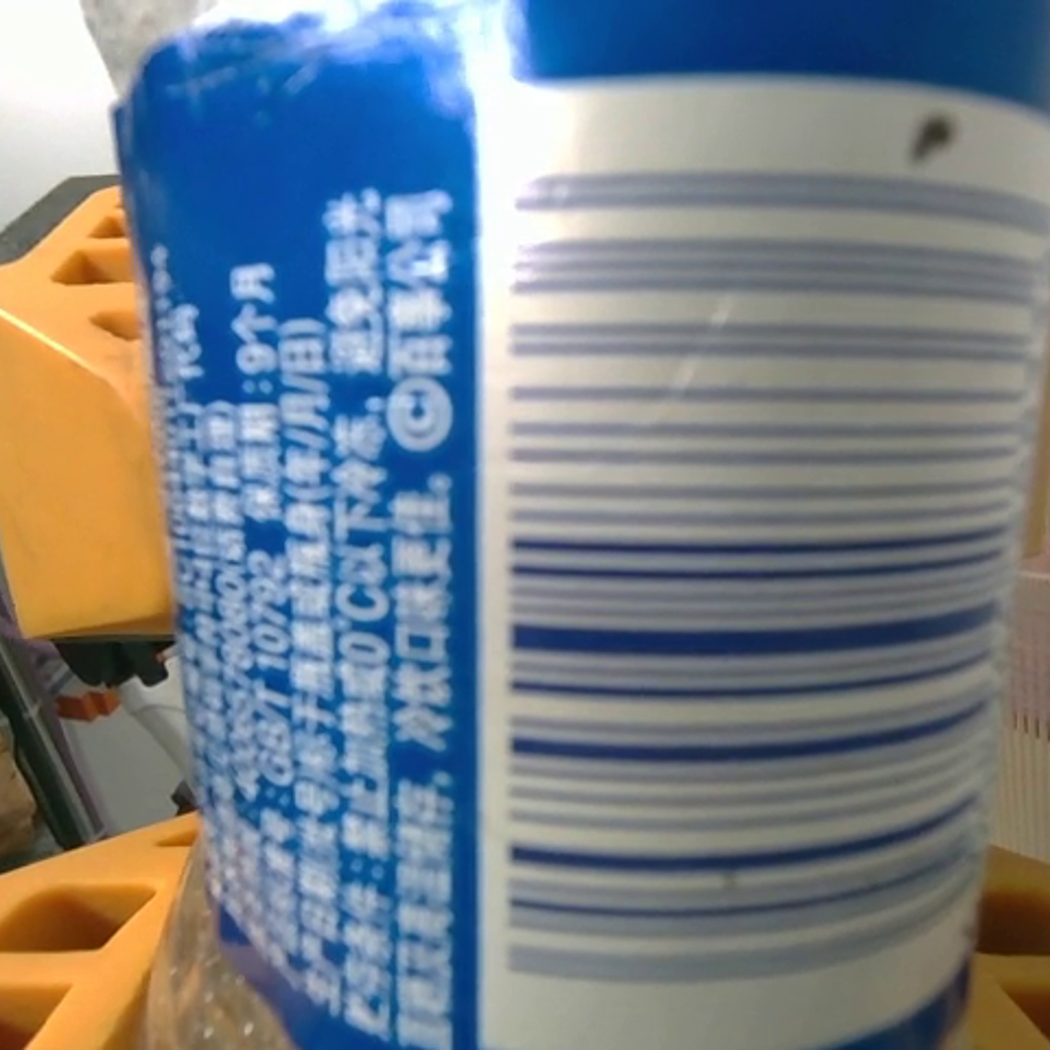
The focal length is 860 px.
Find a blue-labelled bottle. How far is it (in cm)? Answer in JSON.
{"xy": [602, 333], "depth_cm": 4.2}
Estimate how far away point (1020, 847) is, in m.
0.475
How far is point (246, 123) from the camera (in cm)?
4.5
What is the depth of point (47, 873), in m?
0.073
